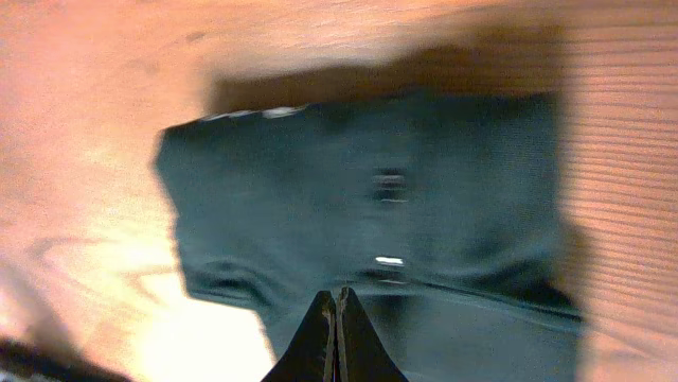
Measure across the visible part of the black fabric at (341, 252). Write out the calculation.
True size ≈ 21.5 cm
Edges: (183, 270), (558, 229)
Apparent size = √((558 − 183)² + (270 − 229)²) = 377 px
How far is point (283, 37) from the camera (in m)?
0.179
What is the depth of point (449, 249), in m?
0.175
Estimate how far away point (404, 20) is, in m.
0.160
